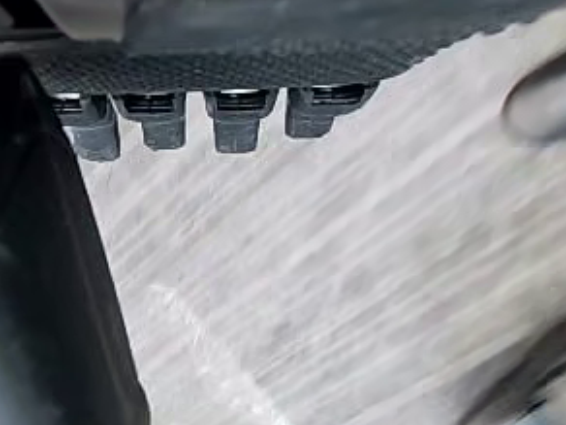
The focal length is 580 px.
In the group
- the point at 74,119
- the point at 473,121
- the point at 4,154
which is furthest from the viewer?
the point at 473,121

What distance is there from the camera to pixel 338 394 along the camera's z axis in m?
0.709

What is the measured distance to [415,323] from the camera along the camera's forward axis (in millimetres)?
666

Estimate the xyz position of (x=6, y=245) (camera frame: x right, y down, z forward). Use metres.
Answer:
(-0.024, 0.003, 0.047)

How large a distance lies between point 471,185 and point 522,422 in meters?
0.260

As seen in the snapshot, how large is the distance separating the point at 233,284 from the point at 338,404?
0.639ft

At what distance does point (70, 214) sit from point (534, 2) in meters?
0.050

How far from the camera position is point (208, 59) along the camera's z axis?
0.082m

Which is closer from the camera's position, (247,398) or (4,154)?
(4,154)

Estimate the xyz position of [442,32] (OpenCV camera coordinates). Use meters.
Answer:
(0.016, -0.018, 0.067)

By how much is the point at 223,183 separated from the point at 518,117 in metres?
0.291

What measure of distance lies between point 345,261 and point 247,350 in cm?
16.8

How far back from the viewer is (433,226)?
25.01 inches

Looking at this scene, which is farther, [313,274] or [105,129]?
[313,274]

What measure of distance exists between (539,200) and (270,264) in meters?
0.273

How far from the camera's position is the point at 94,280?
0.064 m

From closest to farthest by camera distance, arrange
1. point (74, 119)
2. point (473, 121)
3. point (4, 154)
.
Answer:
point (4, 154) < point (74, 119) < point (473, 121)

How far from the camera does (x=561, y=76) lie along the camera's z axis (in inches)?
22.68

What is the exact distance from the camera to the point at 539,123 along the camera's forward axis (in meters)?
0.594

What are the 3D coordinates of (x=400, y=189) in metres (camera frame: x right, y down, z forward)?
(0.117, -0.021, 0.630)

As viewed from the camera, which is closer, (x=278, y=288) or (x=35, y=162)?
(x=35, y=162)

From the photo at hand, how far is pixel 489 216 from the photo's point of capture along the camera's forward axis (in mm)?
623

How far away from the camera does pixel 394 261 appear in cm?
65.1
